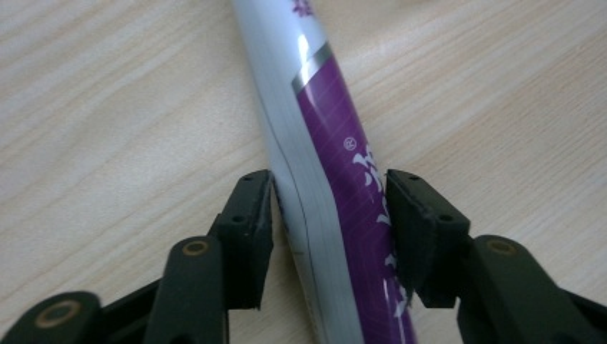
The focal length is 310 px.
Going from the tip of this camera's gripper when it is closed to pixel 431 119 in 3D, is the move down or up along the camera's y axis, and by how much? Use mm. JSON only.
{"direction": "up", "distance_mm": 27}

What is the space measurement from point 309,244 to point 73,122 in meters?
0.09

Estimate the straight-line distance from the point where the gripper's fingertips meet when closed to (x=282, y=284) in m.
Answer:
0.04

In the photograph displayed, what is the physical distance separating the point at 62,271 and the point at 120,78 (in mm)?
71

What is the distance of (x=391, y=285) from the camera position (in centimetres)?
8.3

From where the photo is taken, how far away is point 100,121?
110 mm

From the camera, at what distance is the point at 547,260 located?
12.0 cm

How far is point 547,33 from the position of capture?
0.12m

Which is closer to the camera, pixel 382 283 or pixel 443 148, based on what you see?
pixel 382 283

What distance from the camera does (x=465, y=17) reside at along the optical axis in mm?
122

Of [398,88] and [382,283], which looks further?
[398,88]

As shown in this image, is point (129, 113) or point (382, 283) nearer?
point (382, 283)

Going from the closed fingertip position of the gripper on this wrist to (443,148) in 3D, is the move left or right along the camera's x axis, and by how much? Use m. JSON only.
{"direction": "right", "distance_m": 0.044}

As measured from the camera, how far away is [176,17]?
0.372 feet

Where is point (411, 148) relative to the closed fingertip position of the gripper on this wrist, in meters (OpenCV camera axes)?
(0.031, -0.015, 0.006)

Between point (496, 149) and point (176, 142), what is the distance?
12.2 centimetres

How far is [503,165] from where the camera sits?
0.12 m

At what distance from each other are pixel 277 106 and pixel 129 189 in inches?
2.51

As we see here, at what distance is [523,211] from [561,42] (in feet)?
0.23

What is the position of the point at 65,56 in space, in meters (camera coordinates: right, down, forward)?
(-0.085, -0.041, 0.110)

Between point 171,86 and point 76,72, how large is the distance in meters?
0.03

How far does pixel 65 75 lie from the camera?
11.0 cm

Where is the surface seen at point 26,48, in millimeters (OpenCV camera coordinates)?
(-97, -44, 109)

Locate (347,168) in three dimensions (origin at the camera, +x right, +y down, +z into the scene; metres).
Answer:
(0.012, -0.001, 0.083)

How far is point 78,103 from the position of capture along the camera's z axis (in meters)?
0.11
